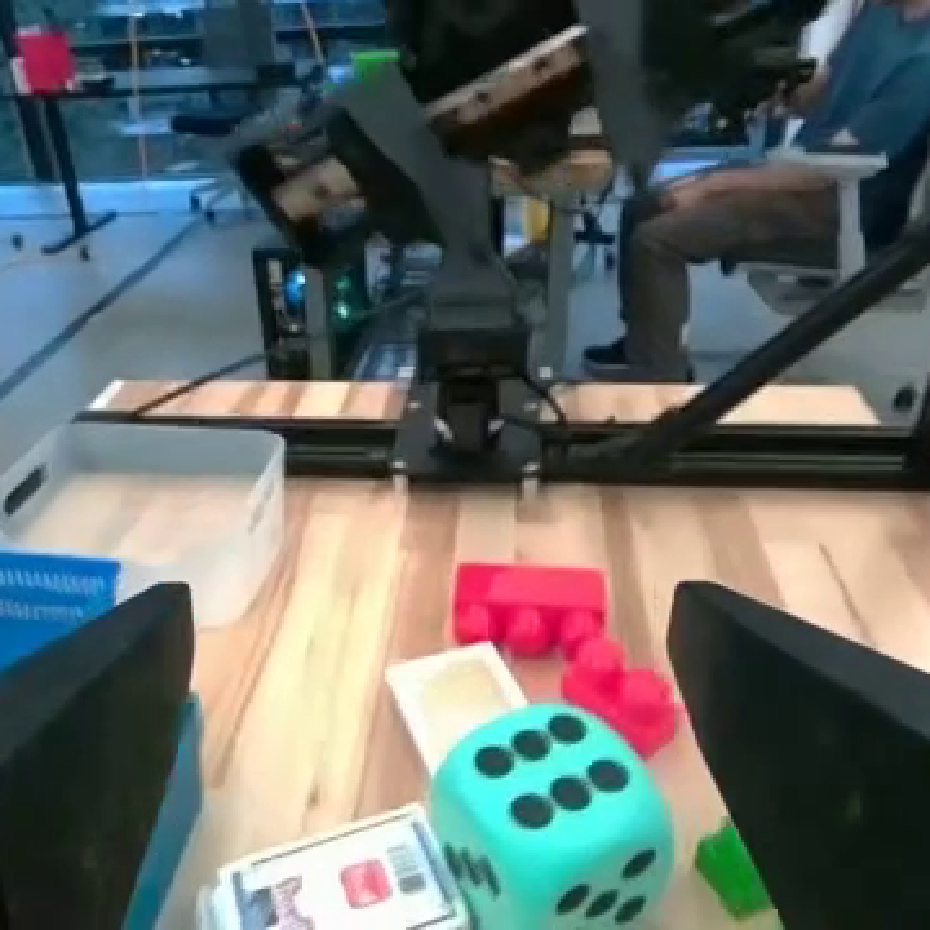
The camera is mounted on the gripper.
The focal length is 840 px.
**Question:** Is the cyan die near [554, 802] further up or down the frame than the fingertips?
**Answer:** down

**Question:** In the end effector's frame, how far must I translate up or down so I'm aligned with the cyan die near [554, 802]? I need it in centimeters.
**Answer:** down: 18.8cm

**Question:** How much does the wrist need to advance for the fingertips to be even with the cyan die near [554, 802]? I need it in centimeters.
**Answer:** about 17.9cm

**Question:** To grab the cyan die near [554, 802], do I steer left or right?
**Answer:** right

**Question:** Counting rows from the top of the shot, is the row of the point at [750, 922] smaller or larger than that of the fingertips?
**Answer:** larger

